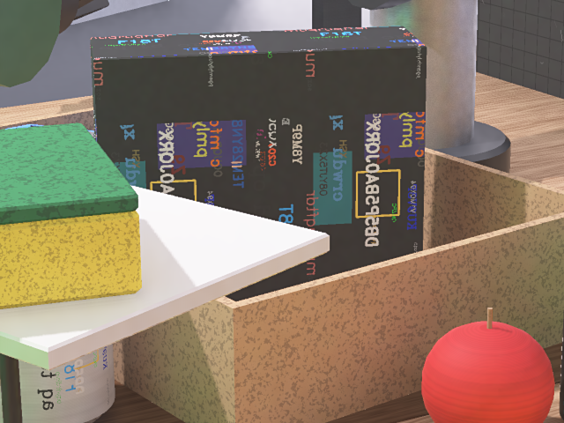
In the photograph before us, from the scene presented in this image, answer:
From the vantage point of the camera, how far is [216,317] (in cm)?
76.2

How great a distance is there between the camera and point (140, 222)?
0.63 m

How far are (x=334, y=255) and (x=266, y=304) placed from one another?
0.18 metres

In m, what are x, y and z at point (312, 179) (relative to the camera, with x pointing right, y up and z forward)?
(0.018, 0.019, 0.923)

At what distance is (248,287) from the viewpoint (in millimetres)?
938

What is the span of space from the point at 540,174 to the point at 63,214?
737mm

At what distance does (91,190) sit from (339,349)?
276 millimetres

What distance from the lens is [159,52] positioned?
2.946 ft

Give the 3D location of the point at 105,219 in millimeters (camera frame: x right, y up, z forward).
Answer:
(-60, -3, 543)

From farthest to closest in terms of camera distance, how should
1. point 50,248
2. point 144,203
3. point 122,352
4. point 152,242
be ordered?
point 122,352, point 144,203, point 152,242, point 50,248

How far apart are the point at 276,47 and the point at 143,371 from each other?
0.21 metres

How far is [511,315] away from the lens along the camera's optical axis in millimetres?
870

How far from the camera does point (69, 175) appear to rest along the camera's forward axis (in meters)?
0.57

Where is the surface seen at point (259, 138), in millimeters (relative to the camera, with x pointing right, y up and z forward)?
(-13, 42, 911)

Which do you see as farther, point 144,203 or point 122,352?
point 122,352

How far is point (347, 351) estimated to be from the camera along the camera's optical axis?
80.1 cm

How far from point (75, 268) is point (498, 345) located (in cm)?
27.5

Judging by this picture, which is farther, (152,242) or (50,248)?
(152,242)

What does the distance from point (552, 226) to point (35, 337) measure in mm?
423

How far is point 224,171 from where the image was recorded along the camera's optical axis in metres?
0.91

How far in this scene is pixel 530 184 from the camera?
936 mm

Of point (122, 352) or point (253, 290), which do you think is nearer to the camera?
point (122, 352)

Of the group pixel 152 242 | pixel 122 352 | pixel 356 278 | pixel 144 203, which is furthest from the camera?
pixel 122 352
